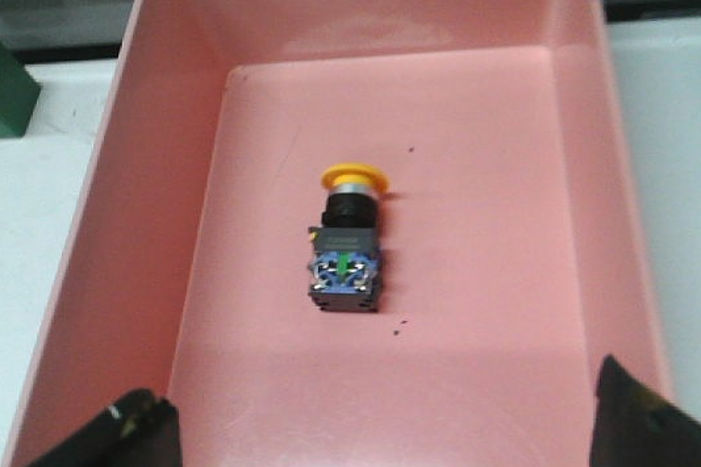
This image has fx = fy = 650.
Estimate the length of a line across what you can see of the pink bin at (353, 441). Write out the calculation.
True size: about 23.5 cm
Edges: (72, 233), (647, 271)
Size in pixels = sqrt((647 - 72)^2 + (271 - 233)^2) = 576 px
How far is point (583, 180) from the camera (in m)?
0.336
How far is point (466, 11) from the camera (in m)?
0.397
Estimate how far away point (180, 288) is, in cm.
36.8
